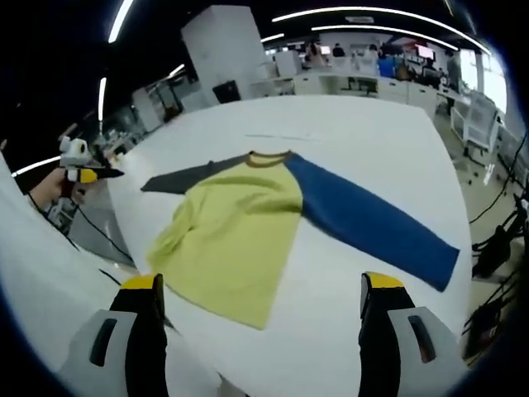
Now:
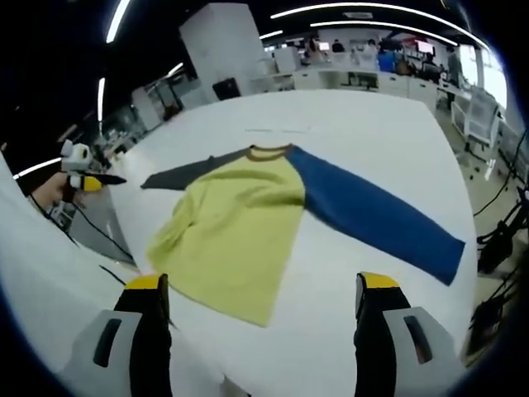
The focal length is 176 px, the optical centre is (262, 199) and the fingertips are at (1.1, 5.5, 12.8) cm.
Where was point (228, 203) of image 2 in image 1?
[227, 209]
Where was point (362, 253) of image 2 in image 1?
[357, 260]
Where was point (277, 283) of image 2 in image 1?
[274, 288]
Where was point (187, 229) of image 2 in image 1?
[186, 233]
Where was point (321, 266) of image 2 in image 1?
[318, 273]
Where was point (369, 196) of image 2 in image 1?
[365, 204]
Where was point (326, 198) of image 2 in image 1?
[323, 205]
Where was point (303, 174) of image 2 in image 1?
[302, 181]
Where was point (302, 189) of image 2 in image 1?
[299, 197]
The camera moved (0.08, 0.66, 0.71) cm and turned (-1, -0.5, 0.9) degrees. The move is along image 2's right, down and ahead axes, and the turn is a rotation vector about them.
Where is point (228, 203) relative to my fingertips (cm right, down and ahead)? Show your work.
Match in image 1: (227, 209)
Lens distortion: small
With the camera's turn undone = (227, 209) rotated by (1, 0.5, -0.9) degrees = (229, 206)
Parallax in y = 206 - 203 = 3 px, too small to triangulate
Depth by eye ~ 34.8 cm
Right of the camera = (x - centre x) * depth / focal length = (228 - 262) * 34.8 / 176 = -6.7 cm
Down from the camera = (y - centre y) * depth / focal length = (203 - 199) * 34.8 / 176 = 0.8 cm
From the fingertips = (right, down, depth) - fingertips = (-6.7, 0.8, 34.8) - (1.1, 5.5, 12.8) = (-7.8, -4.7, 22.0) cm
Would the fingertips close on that exact spot? no
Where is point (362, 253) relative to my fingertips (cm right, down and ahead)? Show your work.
Match in image 1: (357, 260)
Lens distortion: too large to triangulate
Depth by eye ~ 20.9 cm
Right of the camera ~ 14.1 cm
Down from the camera ~ 7.6 cm
From the fingertips = (right, down, depth) - fingertips = (14.1, 7.6, 20.9) - (1.1, 5.5, 12.8) = (13.0, 2.1, 8.1) cm
Would the fingertips close on that exact spot? no
